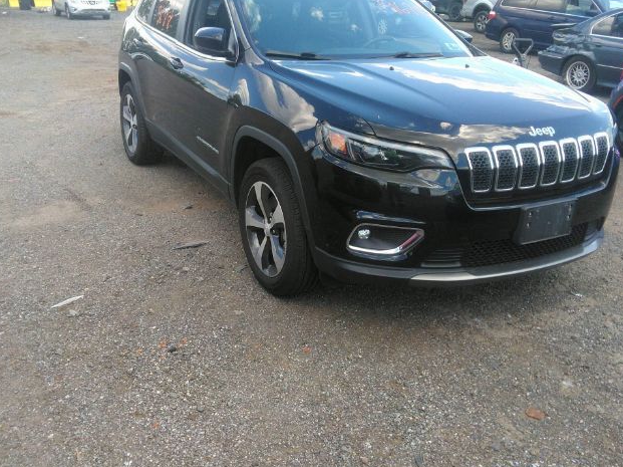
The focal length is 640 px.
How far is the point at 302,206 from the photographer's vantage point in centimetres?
330

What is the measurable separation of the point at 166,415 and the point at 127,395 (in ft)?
0.79

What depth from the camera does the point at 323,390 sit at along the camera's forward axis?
9.74 feet

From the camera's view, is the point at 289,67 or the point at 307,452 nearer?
the point at 307,452

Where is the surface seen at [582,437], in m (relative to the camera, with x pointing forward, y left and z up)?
(2.69, -1.13, -0.85)

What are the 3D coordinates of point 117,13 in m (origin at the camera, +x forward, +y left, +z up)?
(35.22, 10.78, 12.23)

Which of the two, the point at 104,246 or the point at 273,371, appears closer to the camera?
the point at 273,371

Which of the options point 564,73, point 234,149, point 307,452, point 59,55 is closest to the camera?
point 307,452

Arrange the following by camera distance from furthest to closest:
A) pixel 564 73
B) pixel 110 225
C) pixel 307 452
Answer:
pixel 564 73, pixel 110 225, pixel 307 452

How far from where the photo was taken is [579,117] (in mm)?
3369

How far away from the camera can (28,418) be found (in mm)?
2742

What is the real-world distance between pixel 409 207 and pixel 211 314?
1.32 meters

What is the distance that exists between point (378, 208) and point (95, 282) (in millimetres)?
1943

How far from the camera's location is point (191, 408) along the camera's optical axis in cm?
283

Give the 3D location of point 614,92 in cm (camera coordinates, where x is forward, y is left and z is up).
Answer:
(703, -333, 155)

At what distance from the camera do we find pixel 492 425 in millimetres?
2750

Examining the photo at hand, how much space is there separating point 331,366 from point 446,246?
2.66 ft

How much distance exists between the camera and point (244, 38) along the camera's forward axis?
394 cm

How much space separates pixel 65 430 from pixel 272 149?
179 centimetres

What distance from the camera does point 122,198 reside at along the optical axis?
17.9 feet

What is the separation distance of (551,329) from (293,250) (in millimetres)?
1463

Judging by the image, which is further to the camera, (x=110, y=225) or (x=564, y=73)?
(x=564, y=73)

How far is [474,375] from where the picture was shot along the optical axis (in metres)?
3.08
